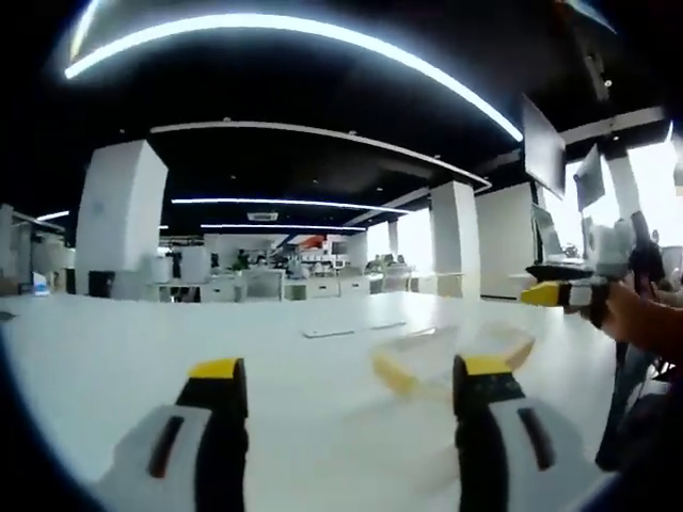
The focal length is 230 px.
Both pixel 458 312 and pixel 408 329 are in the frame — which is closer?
pixel 408 329

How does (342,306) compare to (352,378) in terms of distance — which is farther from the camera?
(342,306)

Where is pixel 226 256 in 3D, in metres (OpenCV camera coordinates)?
(-2.838, 0.022, 4.822)

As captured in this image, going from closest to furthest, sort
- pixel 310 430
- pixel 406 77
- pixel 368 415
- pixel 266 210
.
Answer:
1. pixel 310 430
2. pixel 368 415
3. pixel 406 77
4. pixel 266 210

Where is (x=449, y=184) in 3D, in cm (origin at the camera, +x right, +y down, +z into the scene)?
(219.2, -151.4, 422.6)

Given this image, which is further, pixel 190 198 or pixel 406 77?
pixel 190 198

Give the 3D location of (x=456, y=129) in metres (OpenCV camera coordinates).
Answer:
(1.586, -1.814, 2.582)

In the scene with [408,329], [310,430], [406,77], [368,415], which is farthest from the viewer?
[406,77]

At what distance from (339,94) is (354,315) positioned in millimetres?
2361

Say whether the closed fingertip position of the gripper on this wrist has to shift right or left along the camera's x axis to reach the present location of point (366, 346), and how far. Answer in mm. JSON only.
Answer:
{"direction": "right", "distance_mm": 46}

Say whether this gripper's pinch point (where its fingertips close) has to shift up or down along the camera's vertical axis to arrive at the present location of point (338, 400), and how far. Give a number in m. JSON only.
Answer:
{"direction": "down", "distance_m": 0.134}

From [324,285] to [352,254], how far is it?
306.6 cm

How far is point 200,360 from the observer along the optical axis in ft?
1.066

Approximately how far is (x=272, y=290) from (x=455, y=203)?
3.814m

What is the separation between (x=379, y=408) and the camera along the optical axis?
8.76 inches

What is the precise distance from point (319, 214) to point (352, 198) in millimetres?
902

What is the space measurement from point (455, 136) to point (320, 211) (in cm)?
353.0

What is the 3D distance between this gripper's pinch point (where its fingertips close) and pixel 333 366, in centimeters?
26.9

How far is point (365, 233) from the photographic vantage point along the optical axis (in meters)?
5.745

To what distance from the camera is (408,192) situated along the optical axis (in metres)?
4.936

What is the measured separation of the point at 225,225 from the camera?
191.38 inches

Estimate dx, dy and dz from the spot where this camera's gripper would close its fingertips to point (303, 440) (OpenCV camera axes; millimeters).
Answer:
(-39, 132, 40)

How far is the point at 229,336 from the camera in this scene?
489mm

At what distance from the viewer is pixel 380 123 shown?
2.564 meters

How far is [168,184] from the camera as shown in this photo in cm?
314.6

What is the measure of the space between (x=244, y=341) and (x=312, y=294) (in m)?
2.078

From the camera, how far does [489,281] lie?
424.0cm
